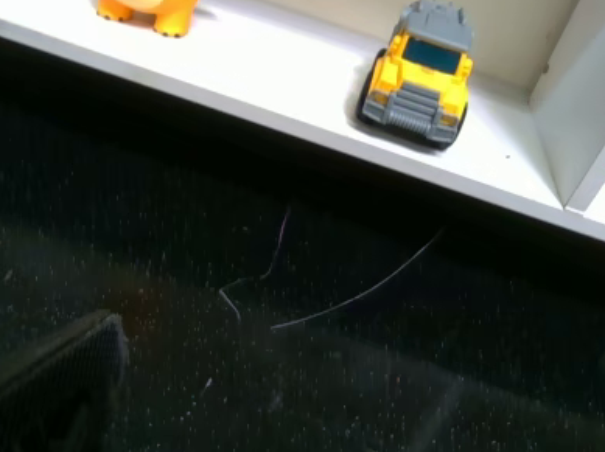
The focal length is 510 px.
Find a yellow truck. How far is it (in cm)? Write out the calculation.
Pixel: (414, 93)
Edge pixels: (379, 54), (466, 83)
Size in the image = sqrt((466 - 379)**2 + (83 - 54)**2) = 92 px
Actual size ~ 5.5 cm
Depth = focal length * actual size / size in the image = 510 * 5.5 / 92 = 30.5 cm
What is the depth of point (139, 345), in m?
0.26
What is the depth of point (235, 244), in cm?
33.4
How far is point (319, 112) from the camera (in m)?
0.32
